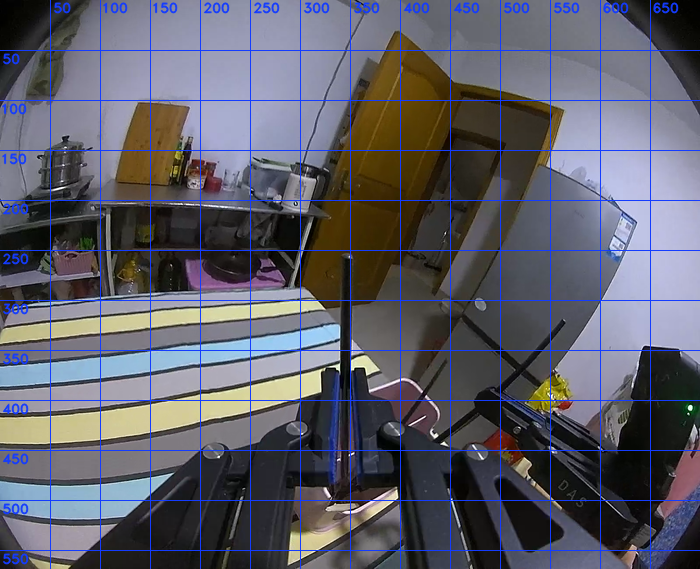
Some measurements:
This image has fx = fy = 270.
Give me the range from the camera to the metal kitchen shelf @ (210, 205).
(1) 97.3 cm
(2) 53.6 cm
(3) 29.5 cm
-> (1)
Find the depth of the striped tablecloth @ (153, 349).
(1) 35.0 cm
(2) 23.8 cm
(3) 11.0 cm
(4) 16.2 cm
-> (1)
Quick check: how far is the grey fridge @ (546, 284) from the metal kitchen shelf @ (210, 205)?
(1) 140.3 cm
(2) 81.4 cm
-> (1)
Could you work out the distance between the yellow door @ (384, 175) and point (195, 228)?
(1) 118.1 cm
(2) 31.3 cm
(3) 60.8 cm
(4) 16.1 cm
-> (1)
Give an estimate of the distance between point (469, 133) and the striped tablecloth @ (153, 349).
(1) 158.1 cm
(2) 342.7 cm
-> (2)
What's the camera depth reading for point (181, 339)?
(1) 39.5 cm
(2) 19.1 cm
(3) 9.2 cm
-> (1)
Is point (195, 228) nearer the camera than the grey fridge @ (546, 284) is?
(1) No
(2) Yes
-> (1)
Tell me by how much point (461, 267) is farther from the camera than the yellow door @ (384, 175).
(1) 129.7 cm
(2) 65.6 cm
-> (1)
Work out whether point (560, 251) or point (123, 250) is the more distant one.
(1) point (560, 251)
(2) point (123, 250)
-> (2)
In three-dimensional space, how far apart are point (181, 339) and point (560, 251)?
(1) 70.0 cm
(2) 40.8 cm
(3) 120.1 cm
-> (3)
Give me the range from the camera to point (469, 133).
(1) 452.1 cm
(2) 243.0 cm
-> (2)
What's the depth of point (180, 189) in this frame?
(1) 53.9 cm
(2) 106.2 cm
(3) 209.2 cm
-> (2)
